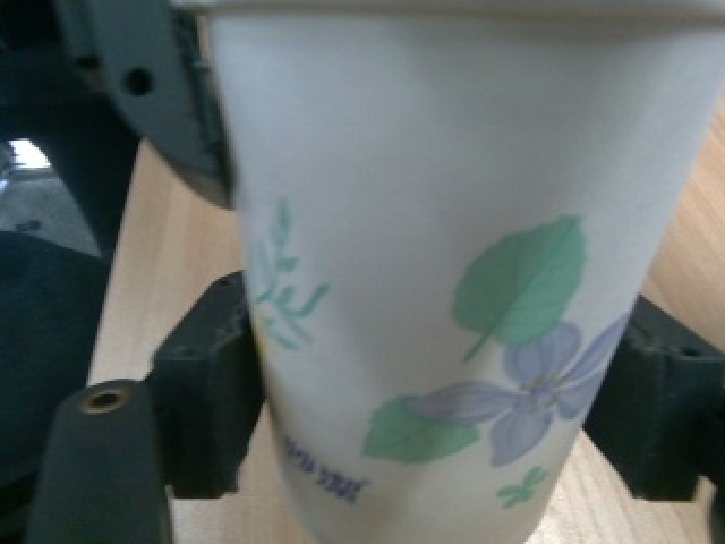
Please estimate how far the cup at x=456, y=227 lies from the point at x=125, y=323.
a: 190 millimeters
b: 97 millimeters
a
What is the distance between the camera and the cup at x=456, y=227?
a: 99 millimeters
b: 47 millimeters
b
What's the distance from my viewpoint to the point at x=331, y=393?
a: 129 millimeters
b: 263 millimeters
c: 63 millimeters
c
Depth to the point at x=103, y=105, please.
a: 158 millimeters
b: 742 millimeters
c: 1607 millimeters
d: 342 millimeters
d
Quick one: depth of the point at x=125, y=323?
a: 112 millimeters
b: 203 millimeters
b
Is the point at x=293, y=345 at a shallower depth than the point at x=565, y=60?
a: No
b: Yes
a
